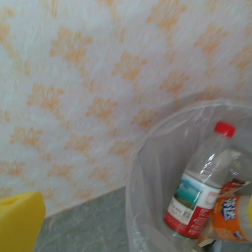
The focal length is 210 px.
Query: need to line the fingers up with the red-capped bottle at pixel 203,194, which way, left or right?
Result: right
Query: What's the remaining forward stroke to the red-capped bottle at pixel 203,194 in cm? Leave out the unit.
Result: 17.0
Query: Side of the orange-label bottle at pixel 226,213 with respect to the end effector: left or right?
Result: right
